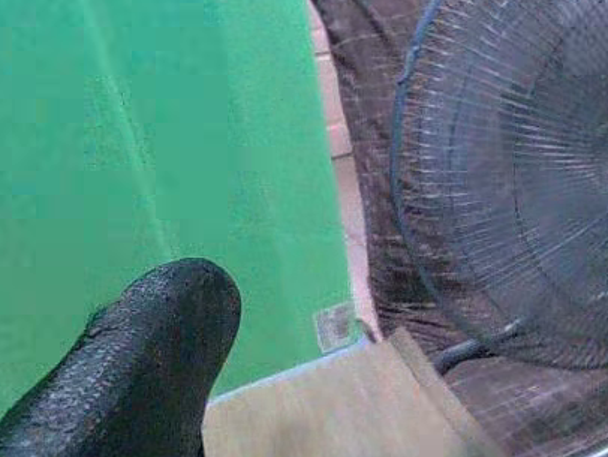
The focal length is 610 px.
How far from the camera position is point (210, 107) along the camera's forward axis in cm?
29.1

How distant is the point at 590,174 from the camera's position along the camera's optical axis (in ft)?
1.57

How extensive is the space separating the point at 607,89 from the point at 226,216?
0.33 metres

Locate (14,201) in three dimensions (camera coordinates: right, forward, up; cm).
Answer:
(-12.5, 28.4, 1.1)

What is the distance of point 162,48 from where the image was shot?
275 mm

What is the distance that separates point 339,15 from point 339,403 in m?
0.59

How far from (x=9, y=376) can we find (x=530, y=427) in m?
0.51

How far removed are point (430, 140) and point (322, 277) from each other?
0.19 metres

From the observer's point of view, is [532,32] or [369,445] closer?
[369,445]

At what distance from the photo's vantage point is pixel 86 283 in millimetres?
309

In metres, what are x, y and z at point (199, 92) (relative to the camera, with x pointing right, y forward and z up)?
(-0.046, 0.287, 0.061)

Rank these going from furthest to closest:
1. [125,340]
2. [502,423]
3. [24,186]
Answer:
[502,423] → [24,186] → [125,340]

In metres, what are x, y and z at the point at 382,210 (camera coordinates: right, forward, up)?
(0.109, 0.841, 0.024)

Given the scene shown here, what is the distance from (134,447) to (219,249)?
0.26m

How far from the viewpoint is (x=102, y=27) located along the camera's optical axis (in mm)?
266

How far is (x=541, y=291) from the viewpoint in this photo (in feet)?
1.72

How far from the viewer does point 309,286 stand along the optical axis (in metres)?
0.35

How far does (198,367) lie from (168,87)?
8.62 inches

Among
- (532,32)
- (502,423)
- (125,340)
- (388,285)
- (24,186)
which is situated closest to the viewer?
(125,340)

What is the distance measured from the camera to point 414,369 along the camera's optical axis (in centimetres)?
34.4

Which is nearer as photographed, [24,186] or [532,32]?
[24,186]

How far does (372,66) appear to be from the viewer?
2.618ft

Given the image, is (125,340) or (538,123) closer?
(125,340)
